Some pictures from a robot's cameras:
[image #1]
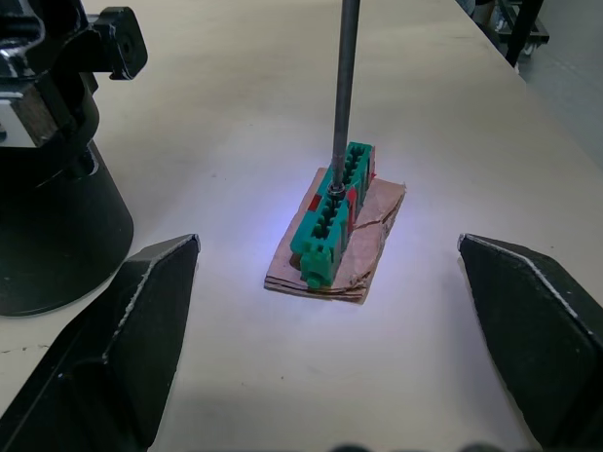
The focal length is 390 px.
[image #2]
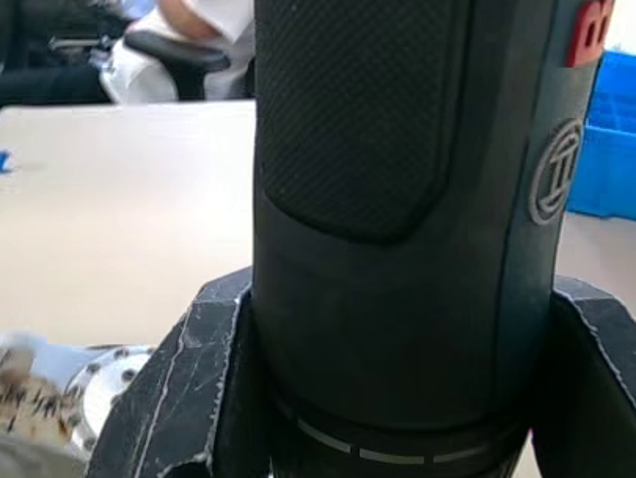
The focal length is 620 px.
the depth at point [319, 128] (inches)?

2.3 inches

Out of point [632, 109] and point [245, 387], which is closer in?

Point [245, 387]

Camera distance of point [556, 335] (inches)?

3.0 inches

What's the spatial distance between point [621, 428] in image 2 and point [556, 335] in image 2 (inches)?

0.6 inches

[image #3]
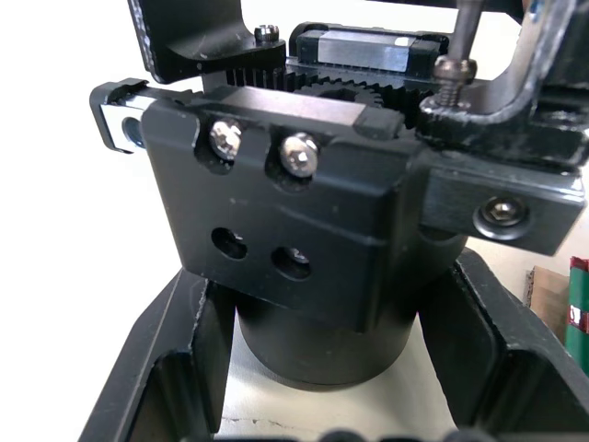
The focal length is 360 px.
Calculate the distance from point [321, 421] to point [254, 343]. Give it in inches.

1.0 inches

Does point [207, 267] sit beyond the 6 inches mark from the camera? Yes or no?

No

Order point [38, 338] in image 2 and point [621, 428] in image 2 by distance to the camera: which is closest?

Point [621, 428] in image 2

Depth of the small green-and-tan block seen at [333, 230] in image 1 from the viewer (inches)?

3.8 inches

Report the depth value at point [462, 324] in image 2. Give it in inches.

2.5 inches

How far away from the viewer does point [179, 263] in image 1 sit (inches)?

3.3 inches

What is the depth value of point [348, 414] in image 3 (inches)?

3.5 inches

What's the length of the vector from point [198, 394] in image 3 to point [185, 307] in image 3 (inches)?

0.6 inches

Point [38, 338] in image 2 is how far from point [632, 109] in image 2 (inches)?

24.0 inches

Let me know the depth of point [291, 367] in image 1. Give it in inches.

3.7 inches

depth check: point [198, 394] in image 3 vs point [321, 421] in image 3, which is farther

Point [321, 421] in image 3

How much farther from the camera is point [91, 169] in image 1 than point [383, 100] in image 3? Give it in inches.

1.1 inches

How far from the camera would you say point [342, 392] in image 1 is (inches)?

3.5 inches

